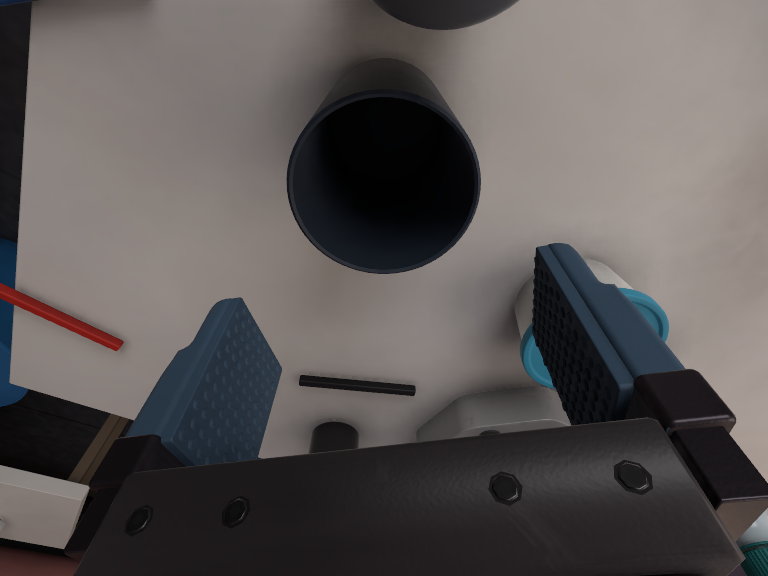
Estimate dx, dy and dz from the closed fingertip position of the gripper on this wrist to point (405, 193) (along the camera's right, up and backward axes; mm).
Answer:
(13, 77, -138)

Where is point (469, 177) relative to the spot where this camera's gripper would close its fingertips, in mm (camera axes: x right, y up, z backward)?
(39, 63, -52)

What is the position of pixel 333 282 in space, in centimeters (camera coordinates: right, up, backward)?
(-4.7, 0.5, -35.2)

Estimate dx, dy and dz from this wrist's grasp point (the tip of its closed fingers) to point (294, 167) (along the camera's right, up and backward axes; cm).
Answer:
(-4.3, 6.4, -3.8)

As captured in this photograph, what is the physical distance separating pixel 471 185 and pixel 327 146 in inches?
4.90

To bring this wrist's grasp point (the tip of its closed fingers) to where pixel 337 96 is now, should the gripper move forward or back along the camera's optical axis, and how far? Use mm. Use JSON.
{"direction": "forward", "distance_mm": 29}

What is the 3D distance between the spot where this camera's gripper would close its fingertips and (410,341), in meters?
0.274

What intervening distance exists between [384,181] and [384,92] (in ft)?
0.448

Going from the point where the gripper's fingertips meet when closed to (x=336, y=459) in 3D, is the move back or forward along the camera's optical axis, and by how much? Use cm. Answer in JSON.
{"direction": "back", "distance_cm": 6.6}

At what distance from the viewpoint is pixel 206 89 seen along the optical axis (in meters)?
0.253

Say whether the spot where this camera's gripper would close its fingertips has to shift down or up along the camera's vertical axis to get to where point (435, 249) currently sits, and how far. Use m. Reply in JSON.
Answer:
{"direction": "up", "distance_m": 0.030}

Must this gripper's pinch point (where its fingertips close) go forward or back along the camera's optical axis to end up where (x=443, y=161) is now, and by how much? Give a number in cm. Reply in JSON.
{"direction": "forward", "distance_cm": 11.7}

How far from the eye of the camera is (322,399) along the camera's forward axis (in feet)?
1.518

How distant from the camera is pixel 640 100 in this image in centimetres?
25.6

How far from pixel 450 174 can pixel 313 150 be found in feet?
0.269

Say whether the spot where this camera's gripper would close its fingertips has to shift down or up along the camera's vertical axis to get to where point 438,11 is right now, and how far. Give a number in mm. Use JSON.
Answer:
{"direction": "up", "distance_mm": 85}

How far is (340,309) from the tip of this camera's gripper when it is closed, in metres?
0.246

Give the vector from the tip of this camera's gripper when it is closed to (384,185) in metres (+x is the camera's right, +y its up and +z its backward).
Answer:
(-0.002, 0.088, -0.156)

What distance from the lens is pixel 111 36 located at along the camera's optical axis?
0.235m

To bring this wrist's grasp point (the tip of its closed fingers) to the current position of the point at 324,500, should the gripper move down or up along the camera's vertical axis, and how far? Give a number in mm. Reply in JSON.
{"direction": "down", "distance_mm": 24}
